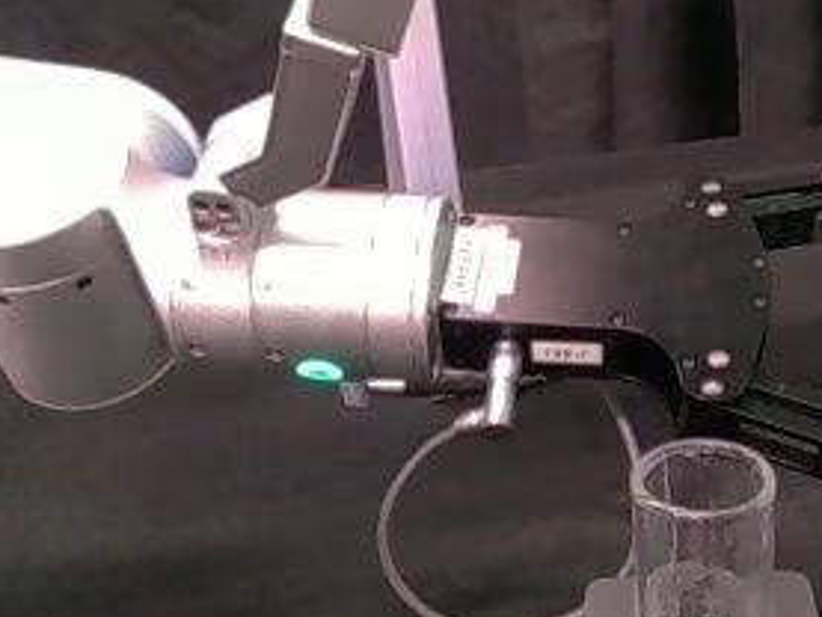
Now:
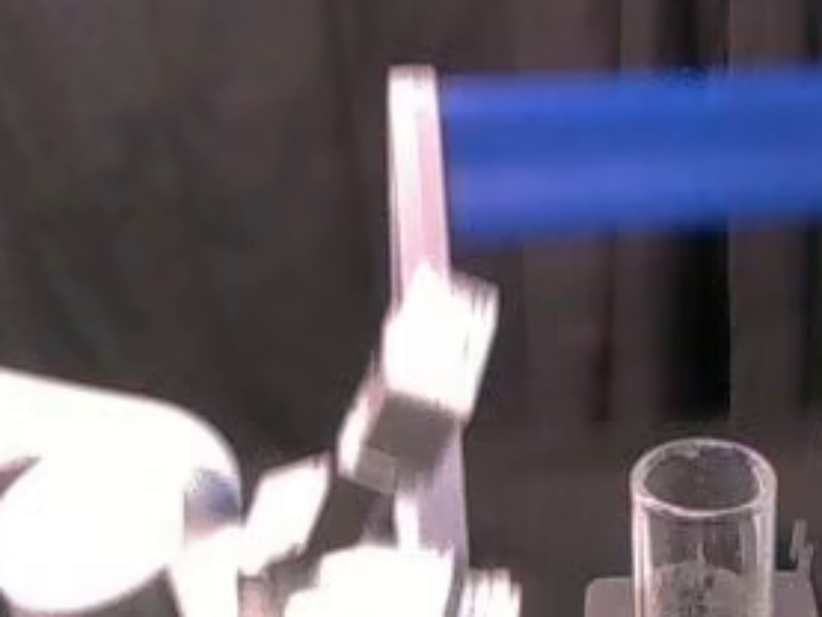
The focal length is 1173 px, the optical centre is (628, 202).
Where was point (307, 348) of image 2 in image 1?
hidden
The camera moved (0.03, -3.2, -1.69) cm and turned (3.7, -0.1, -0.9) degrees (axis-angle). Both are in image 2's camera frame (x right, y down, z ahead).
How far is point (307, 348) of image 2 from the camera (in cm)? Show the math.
Same point in image 1: hidden, so can't triangulate
Estimated depth ~ 117.4 cm
